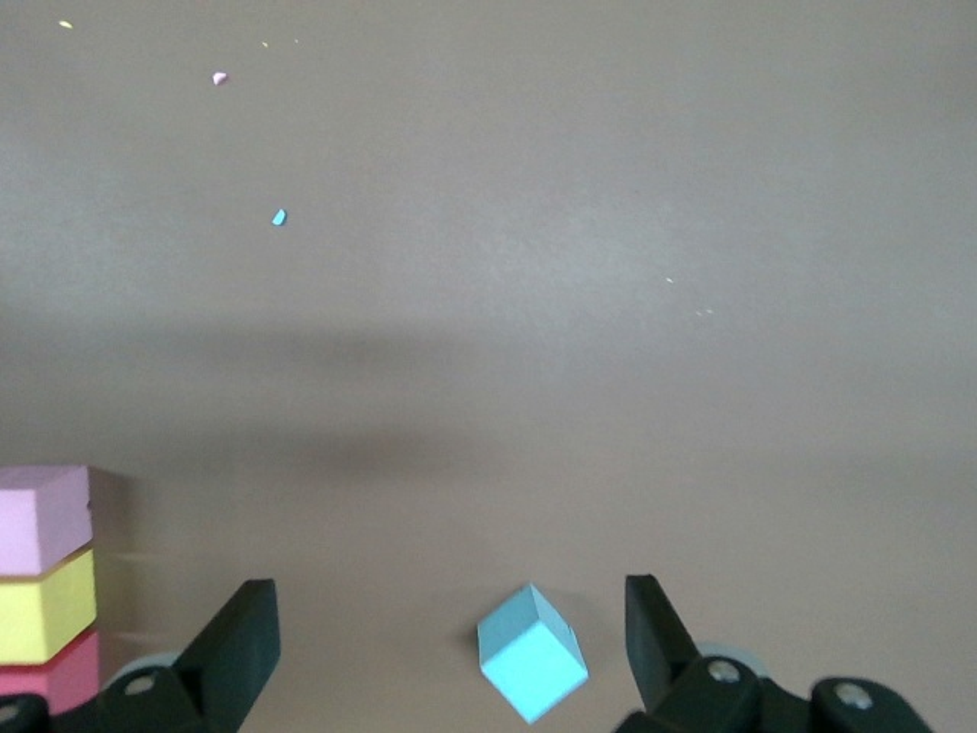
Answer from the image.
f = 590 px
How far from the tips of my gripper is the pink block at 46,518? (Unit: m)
~0.402 m
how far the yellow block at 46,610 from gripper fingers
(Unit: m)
~0.418 m
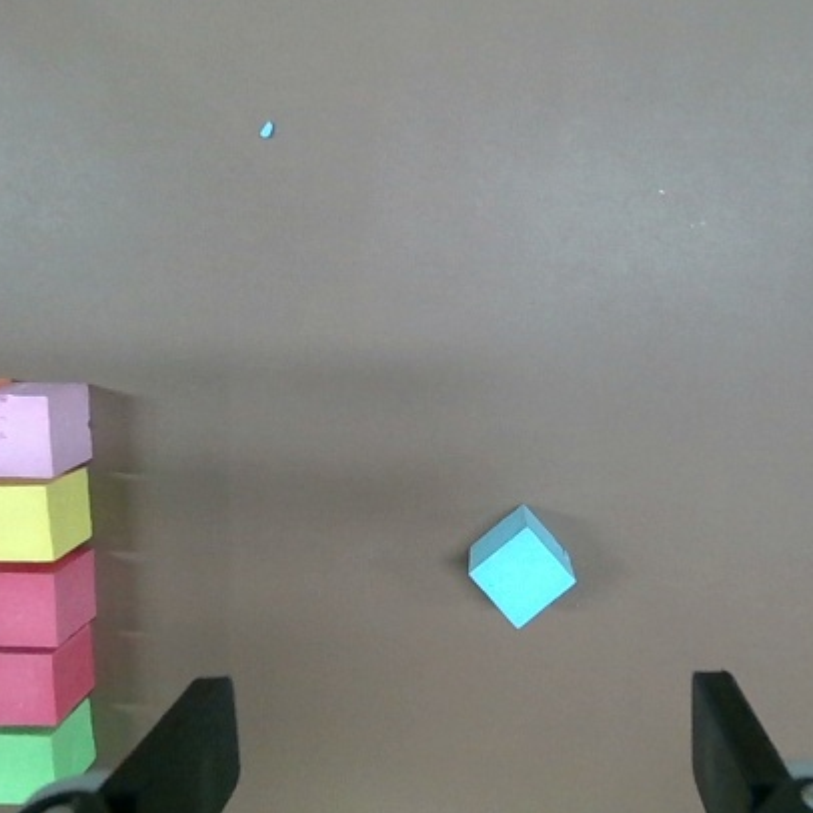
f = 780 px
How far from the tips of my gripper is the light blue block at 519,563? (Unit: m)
~0.424 m
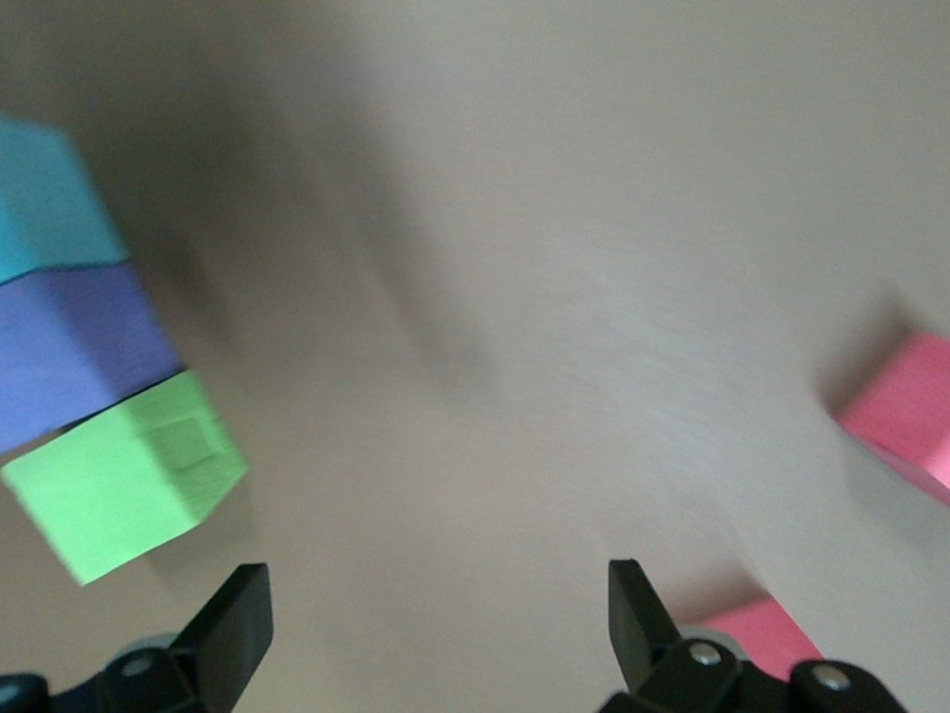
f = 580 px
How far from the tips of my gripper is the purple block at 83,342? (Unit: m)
~0.177 m
